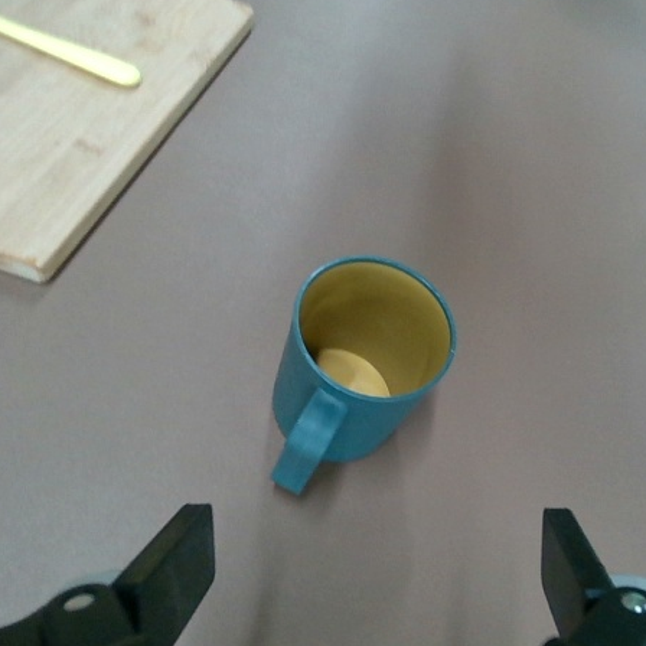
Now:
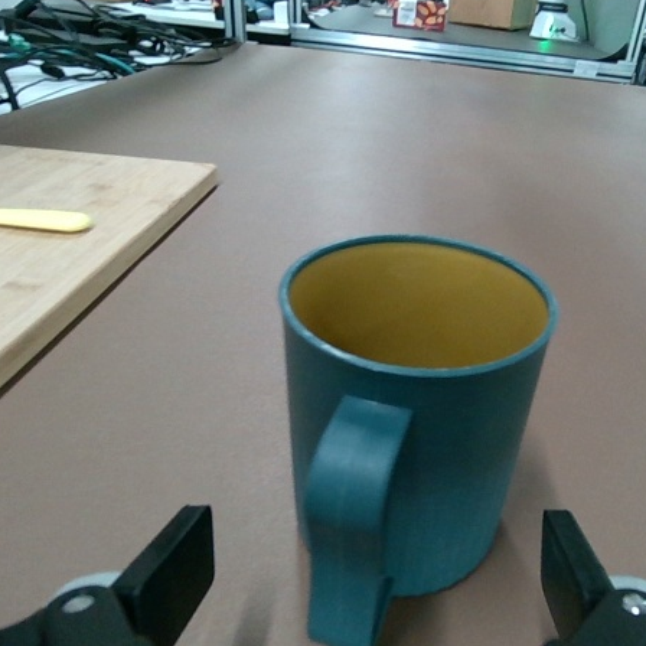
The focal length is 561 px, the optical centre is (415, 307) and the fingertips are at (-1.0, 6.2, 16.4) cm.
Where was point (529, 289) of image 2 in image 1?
[444, 325]
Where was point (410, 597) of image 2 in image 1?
[330, 462]
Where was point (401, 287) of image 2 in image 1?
[373, 286]
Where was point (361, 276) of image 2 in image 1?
[350, 276]
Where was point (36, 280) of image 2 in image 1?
[100, 142]
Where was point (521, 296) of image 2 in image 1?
[436, 331]
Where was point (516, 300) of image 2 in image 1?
[433, 334]
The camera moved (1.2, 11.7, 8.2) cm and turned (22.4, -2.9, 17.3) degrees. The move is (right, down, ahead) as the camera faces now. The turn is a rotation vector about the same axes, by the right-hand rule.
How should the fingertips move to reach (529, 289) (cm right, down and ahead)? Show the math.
Match in image 1: (444, 325)
Lens distortion: small
Without the rotation = (444, 325) rotated by (-22.4, 2.9, -17.3) degrees = (516, 541)
Shift in y = 541 - 289 = 252 px
Pixels from centre = 541 - 307 = 234 px
Depth = (focal length · move down - pixels from centre · move ahead) / shift = (561 · 11.7 - 234 · 8.2) / 252 = (6563.7 - 1918.8) / 252 = 4644.9 / 252 = 18.4 cm
Right of the camera = (x - centre x) · depth / focal length = (529 - 415) · 18.4 / 561 = 3.7 cm
Down from the camera = (y - centre y) · depth / focal length = (289 - 307) · 18.4 / 561 = -0.6 cm
From the fingertips = (right, down, depth) - fingertips = (3.7, -0.6, 18.4) - (-1.0, 6.2, 16.4) = (4.7, -6.8, 2.0) cm
Between the fingers? no
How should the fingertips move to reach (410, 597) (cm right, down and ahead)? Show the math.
Match in image 1: (330, 462)
Lens distortion: small
Without the rotation = (330, 462) rotated by (-22.4, 2.9, -17.3) degrees = (442, 758)
Shift in y = 758 - 597 = 161 px
Pixels from centre = 758 - 307 = 451 px
Depth = (focal length · move down - pixels from centre · move ahead) / shift = (561 · 11.7 - 451 · 8.2) / 161 = (6563.7 - 3698.2) / 161 = 2865.5 / 161 = 17.8 cm
Right of the camera = (x - centre x) · depth / focal length = (410 - 415) · 17.8 / 561 = -0.2 cm
Down from the camera = (y - centre y) · depth / focal length = (597 - 307) · 17.8 / 561 = 9.2 cm
From the fingertips = (right, down, depth) - fingertips = (-0.2, 9.2, 17.8) - (-1.0, 6.2, 16.4) = (0.8, 3.0, 1.4) cm
Between the fingers? no
